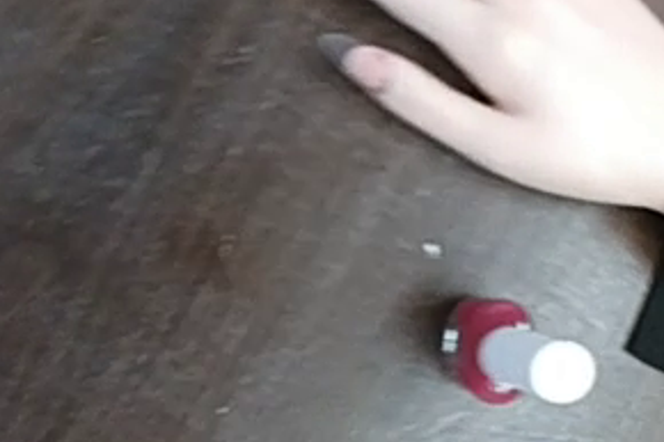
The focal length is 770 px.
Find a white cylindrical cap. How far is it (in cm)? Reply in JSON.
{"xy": [539, 365], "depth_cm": 17.7}
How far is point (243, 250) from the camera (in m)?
0.254
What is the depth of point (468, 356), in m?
0.231
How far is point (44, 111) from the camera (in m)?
0.248
